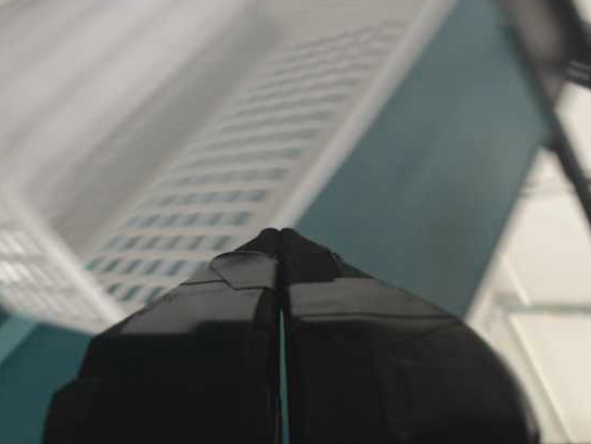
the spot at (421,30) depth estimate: 375 millimetres
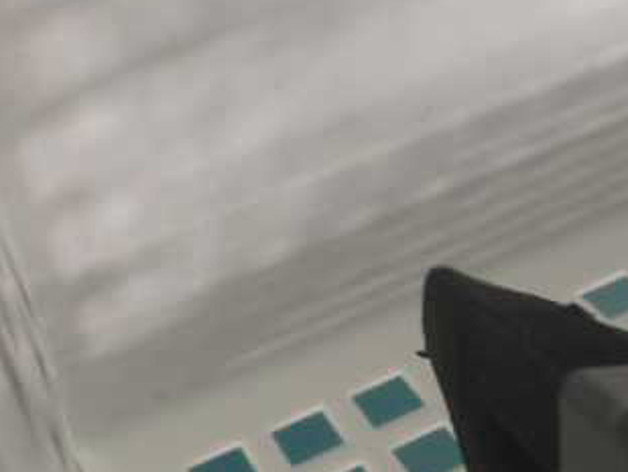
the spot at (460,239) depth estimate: 238 millimetres
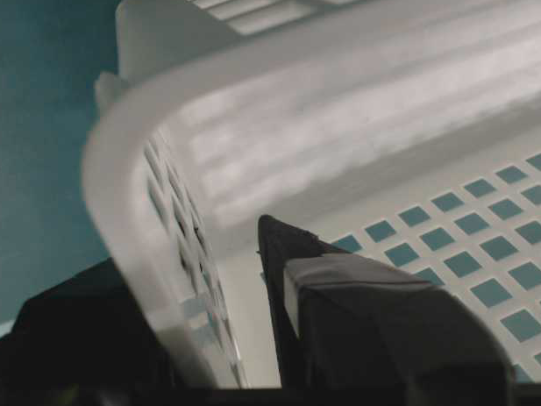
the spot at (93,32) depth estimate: 183 millimetres
